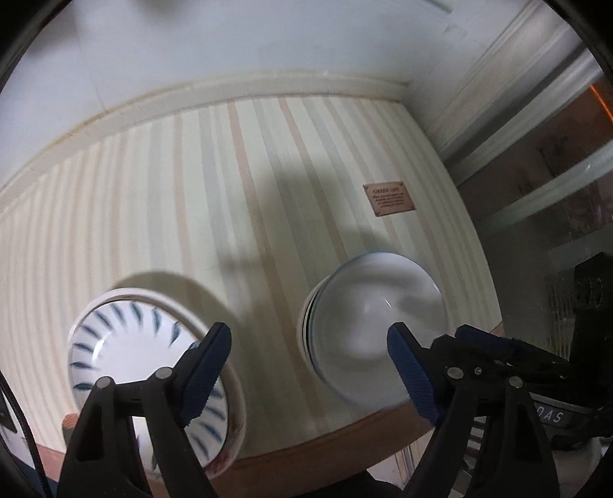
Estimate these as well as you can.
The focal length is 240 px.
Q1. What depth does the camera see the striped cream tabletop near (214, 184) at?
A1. 0.256 meters.

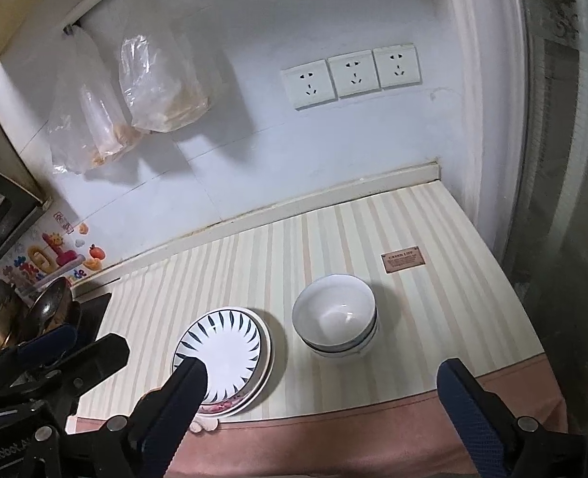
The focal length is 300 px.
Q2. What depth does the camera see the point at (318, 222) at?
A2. 0.677 meters.

